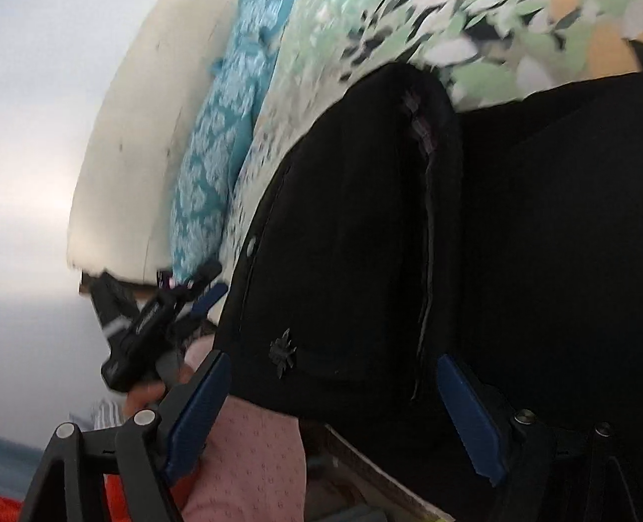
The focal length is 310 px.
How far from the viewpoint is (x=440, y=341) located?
117mm

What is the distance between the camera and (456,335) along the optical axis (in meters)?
0.115

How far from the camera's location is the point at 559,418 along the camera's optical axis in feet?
0.234

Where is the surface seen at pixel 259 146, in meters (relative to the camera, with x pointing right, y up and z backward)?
(-0.129, 0.238, -0.597)

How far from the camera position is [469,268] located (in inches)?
4.64

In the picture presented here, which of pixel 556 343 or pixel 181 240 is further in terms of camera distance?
pixel 181 240

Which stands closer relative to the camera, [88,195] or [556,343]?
[556,343]

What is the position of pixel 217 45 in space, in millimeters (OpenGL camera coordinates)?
(-408, 841, -928)

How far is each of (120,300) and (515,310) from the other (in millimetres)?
342

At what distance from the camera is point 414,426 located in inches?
5.24

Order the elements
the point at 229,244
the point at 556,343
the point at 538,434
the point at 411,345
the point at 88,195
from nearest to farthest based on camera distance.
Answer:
the point at 538,434
the point at 556,343
the point at 411,345
the point at 229,244
the point at 88,195

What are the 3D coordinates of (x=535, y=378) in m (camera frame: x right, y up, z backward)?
(0.077, -0.042, -0.085)

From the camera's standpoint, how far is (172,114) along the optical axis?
86.9 centimetres

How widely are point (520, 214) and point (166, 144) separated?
1033 millimetres

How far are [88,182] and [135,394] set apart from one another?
0.912m

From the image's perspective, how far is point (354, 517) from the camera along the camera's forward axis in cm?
60.4

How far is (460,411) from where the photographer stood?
0.283 feet

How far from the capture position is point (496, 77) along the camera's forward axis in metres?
0.120

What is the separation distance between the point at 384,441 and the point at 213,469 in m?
0.200

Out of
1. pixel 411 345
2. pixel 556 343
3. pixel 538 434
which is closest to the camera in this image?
pixel 538 434

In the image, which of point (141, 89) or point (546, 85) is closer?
point (546, 85)

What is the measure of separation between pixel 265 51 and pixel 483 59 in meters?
0.756

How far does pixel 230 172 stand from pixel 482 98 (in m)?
0.668
